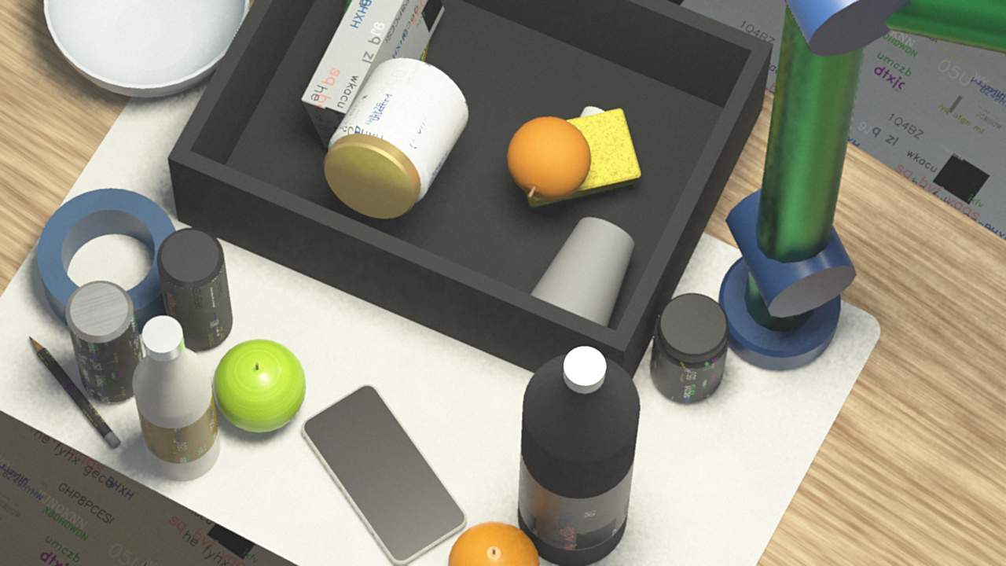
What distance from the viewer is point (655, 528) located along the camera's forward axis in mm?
2904

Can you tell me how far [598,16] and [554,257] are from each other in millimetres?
204

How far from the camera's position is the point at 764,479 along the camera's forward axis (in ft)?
9.588

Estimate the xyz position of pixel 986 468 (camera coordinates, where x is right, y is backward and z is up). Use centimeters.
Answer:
(39.1, -293.1, -15.0)

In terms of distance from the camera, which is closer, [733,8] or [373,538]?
[373,538]

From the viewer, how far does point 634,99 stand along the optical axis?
10.031ft

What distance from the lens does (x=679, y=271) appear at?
296.4 cm

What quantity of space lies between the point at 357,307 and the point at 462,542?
0.248 meters

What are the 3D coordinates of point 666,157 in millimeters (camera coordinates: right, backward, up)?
(137, -3036, 105)

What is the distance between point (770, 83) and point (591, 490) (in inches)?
50.78

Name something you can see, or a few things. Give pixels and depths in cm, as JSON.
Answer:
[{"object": "jar", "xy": [689, 347], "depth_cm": 286.2}]

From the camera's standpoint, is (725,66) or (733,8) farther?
(733,8)

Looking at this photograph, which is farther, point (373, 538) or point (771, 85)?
point (771, 85)

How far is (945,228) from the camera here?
301.7 cm

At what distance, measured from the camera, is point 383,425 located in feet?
9.609

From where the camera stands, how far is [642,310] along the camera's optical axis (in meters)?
2.851

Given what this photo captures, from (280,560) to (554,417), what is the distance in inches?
43.51

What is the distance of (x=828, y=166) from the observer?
2661 millimetres
